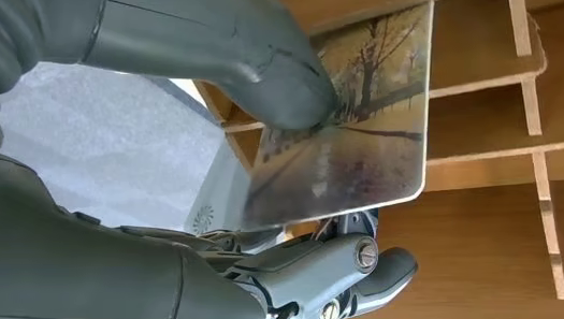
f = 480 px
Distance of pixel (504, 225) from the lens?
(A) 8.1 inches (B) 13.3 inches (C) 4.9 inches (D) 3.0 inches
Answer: A
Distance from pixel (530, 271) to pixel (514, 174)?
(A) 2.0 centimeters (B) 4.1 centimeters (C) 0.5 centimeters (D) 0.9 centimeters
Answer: B
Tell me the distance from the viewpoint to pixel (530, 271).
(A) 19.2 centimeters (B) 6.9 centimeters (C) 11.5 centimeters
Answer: A
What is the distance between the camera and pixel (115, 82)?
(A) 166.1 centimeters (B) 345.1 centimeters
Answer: A
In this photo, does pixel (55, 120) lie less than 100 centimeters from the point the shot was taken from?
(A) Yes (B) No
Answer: B
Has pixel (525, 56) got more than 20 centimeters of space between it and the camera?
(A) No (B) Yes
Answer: A
